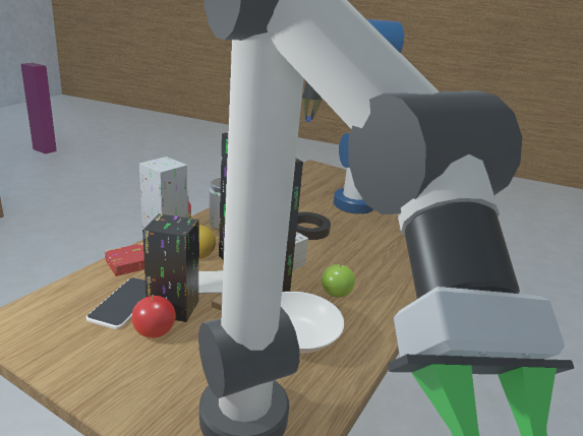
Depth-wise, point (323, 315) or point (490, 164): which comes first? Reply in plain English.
Pretty sure it's point (490, 164).
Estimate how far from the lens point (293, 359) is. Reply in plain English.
About 63.3 cm from the camera.
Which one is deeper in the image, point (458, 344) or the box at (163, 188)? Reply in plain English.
the box at (163, 188)
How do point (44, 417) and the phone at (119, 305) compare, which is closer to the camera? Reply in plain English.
Should be the phone at (119, 305).
